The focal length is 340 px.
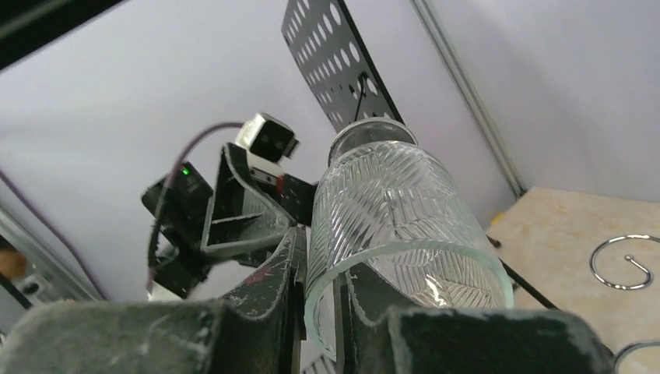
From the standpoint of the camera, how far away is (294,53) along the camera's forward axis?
2.203 ft

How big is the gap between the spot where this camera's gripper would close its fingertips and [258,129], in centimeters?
22.9

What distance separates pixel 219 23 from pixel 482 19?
57.4cm

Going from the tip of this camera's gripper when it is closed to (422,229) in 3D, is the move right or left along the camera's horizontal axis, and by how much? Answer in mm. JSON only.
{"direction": "right", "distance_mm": 32}

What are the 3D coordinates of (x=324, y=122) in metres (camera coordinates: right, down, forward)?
(-0.013, -0.159, 0.805)

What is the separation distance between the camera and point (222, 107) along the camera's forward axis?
73.5cm

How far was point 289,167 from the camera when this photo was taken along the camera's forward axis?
0.80 metres

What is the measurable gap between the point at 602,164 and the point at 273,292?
2.944 feet

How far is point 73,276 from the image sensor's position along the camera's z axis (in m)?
0.70

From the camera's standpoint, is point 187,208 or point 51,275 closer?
point 187,208

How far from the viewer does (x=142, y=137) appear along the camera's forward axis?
699 mm

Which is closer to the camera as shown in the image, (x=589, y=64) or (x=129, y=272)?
(x=589, y=64)

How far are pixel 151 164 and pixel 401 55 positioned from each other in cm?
64.1

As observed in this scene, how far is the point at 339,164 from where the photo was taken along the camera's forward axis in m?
0.15

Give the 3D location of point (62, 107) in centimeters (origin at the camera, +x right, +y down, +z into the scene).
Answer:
(-52.4, -16.1, 65.2)

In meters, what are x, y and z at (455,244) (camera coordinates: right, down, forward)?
(0.037, 0.016, 0.100)

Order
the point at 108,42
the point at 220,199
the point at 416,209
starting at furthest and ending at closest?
the point at 108,42, the point at 220,199, the point at 416,209

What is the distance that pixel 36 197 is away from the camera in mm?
660

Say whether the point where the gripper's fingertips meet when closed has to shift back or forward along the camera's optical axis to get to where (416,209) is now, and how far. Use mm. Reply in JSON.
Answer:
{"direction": "back", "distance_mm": 39}

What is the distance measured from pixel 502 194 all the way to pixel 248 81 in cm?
78.2

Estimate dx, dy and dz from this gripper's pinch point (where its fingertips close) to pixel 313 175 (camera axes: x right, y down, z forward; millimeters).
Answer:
(-37, -53, 666)

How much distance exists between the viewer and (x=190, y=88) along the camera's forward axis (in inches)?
27.98

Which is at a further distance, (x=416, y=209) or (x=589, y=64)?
(x=589, y=64)

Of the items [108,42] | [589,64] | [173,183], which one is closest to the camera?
[173,183]

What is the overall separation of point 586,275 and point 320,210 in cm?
72.9

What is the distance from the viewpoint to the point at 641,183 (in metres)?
0.69

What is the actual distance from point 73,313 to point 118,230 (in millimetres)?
804
